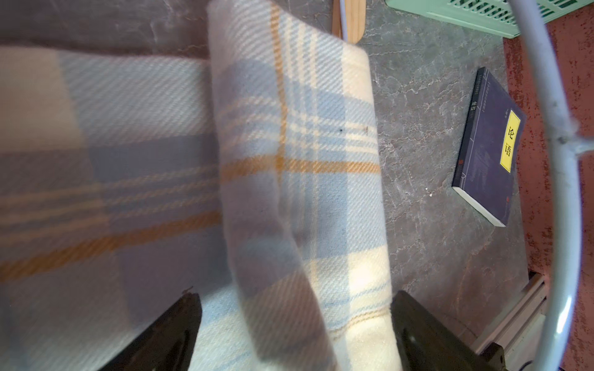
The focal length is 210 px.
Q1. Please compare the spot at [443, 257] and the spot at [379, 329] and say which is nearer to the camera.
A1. The spot at [379, 329].

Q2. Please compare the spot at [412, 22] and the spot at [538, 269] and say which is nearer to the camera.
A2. The spot at [412, 22].

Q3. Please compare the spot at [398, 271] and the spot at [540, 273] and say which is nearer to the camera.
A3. The spot at [398, 271].

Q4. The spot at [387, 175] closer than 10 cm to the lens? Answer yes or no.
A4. No.

